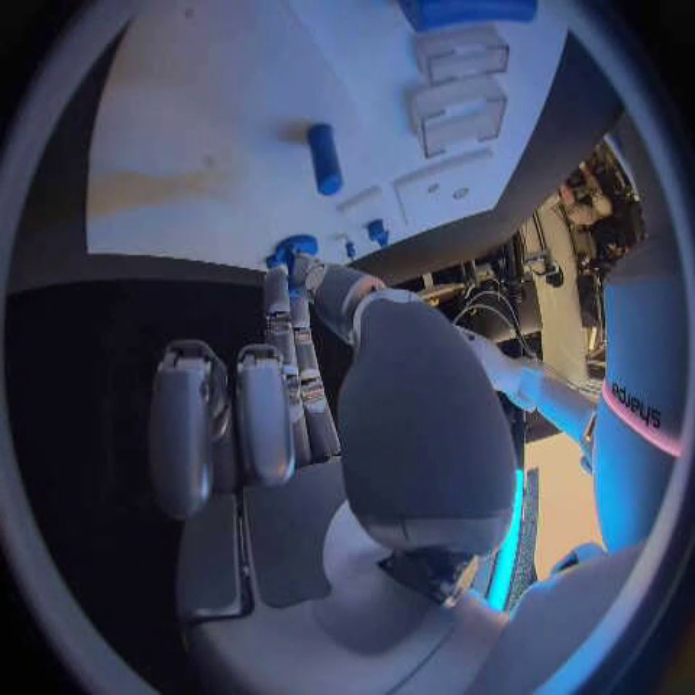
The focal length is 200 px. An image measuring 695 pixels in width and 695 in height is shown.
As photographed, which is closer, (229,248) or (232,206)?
(232,206)

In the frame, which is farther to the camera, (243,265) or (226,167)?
(243,265)

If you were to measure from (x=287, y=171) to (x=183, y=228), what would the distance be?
0.355 feet

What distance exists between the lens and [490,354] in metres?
0.375

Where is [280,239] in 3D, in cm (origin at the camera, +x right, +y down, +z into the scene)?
(-8.1, -10.8, 22.7)

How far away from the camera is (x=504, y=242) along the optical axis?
1.527 feet

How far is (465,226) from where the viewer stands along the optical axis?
12.64 inches

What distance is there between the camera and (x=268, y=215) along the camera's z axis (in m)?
0.175

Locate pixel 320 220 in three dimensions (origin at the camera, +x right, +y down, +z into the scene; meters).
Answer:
(-0.028, -0.120, 0.216)

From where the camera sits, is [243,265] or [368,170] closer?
[368,170]

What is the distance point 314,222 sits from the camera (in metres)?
0.216

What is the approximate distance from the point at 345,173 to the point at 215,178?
11.0 cm

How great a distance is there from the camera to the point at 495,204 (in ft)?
0.800

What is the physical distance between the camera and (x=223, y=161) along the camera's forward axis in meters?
0.097

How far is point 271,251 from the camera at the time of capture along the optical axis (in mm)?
249

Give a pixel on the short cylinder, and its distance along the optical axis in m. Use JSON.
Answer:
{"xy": [325, 158], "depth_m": 0.094}

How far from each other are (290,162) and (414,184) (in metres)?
0.137

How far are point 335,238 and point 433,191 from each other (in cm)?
14.3
